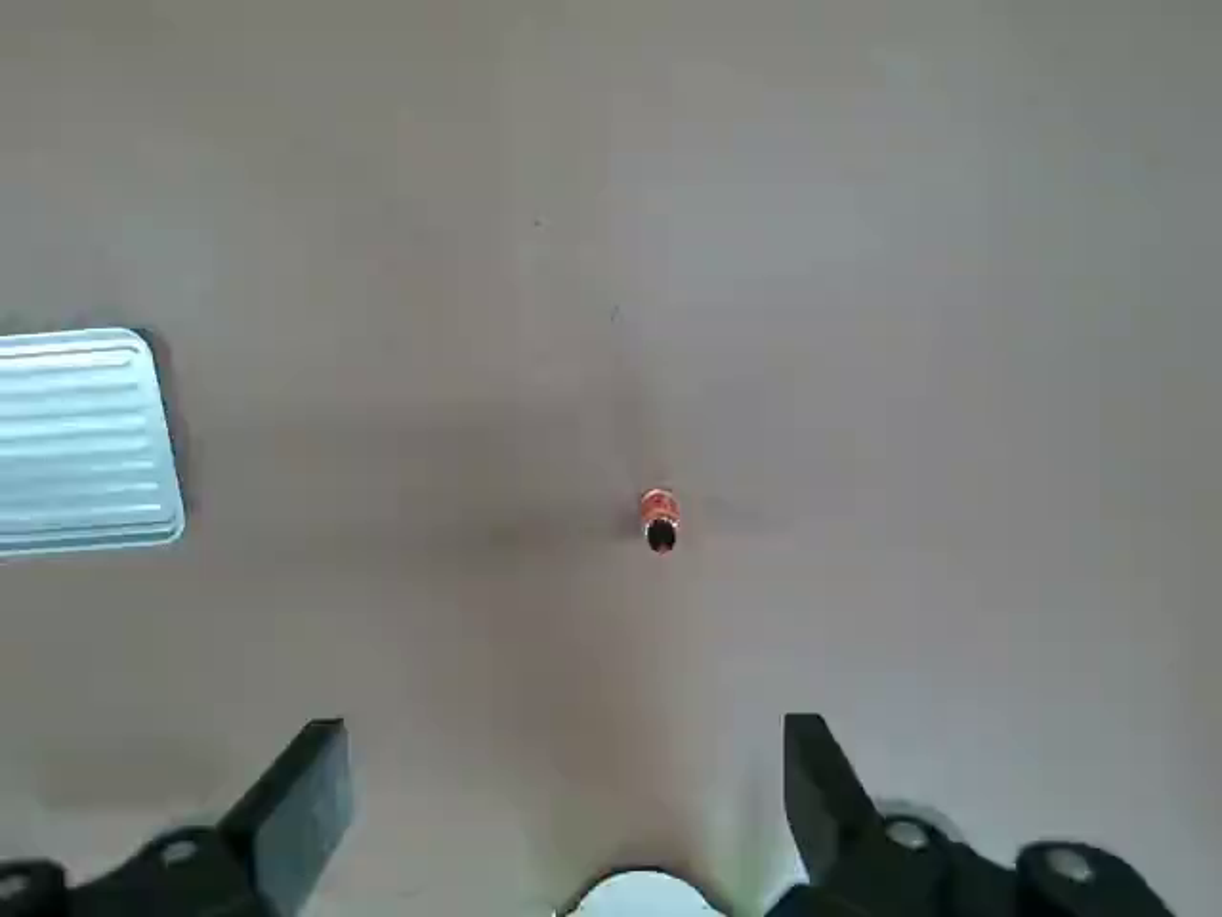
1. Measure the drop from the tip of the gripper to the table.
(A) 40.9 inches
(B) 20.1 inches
B
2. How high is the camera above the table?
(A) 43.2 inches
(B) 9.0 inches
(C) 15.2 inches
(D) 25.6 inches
D
